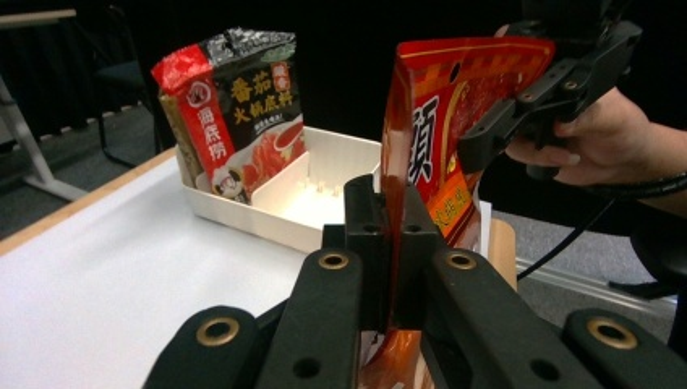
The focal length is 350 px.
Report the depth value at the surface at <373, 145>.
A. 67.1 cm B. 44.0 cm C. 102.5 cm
B
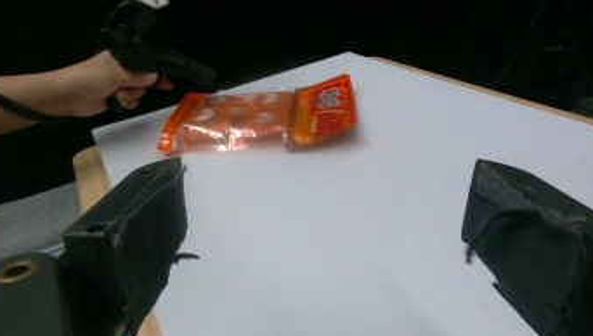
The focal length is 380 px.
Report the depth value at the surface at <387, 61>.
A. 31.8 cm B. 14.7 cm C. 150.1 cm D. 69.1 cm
D
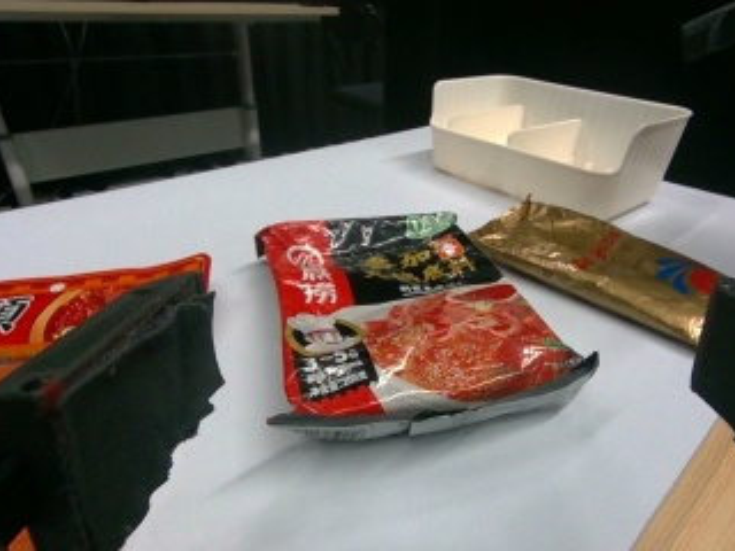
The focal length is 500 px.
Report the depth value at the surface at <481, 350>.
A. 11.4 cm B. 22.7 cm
B
